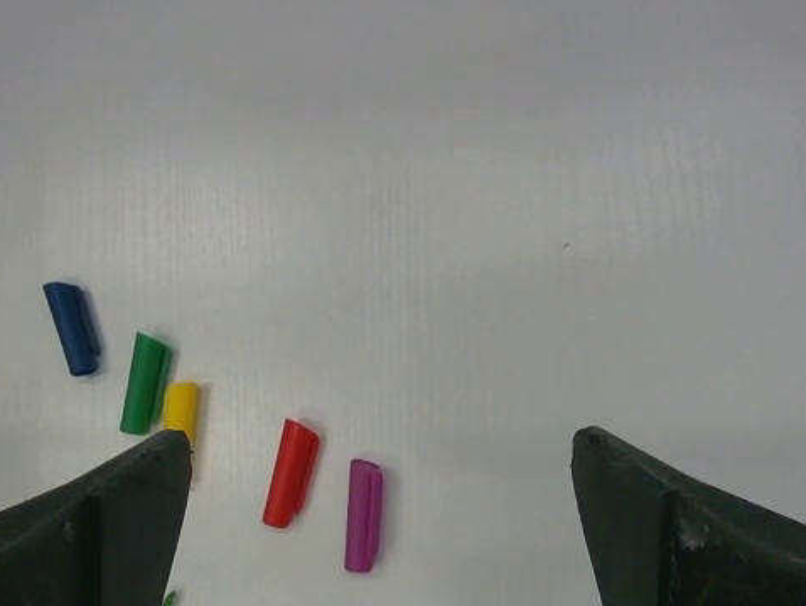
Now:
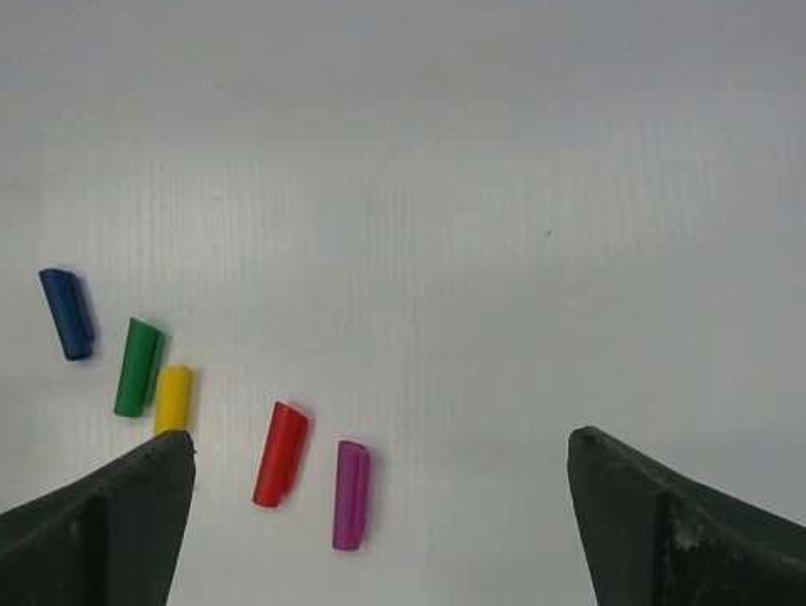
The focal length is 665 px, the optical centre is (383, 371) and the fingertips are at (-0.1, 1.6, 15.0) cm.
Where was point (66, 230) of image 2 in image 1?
[70, 242]
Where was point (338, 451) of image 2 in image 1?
[350, 470]
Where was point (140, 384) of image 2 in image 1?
[147, 400]
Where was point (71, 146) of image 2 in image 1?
[75, 155]
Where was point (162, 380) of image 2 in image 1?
[169, 397]
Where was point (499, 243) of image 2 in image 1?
[511, 252]
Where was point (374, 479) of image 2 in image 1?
[387, 498]
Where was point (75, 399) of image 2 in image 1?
[80, 416]
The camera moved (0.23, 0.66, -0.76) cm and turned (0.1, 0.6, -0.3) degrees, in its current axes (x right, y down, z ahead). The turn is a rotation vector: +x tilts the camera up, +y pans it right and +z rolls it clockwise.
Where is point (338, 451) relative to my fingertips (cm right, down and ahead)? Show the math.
In image 1: (350, 470)
Lens distortion: small
Without the rotation = (350, 470) rotated by (-0.1, -0.6, 0.3) degrees = (342, 471)
Shift in y = 471 - 451 = 20 px
Pixels from centre = 471 - 371 = 100 px
Depth = (focal length × move down - pixels from centre × move ahead) / shift = (665 × 0.66 - 100 × (-0.76)) / 20 = (438.9 - (-76)) / 20 = 514.9 / 20 = 25.7 cm
Right of the camera = (x - centre x) × depth / focal length = (338 - 383) × 25.7 / 665 = -1.7 cm
Down from the camera = (y - centre y) × depth / focal length = (451 - 371) × 25.7 / 665 = 3.1 cm
From the fingertips = (right, down, depth) - fingertips = (-1.7, 3.1, 25.7) - (-0.1, 1.6, 15.0) = (-1.6, 1.5, 10.7) cm
Between the fingers? no
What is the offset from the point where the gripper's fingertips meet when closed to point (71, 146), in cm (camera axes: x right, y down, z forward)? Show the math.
In image 1: (75, 155)
Lens distortion: small
Without the rotation = (75, 155) rotated by (-0.1, -0.6, 0.3) degrees = (68, 154)
Shift in y = 154 - 146 = 8 px, too small to triangulate
Estimated depth ≈ 30.1 cm
Right of the camera ≈ -14.3 cm
Down from the camera ≈ -10.3 cm
From the fingertips = (right, down, depth) - fingertips = (-14.3, -10.3, 30.1) - (-0.1, 1.6, 15.0) = (-14.2, -11.9, 15.1) cm
Between the fingers? no
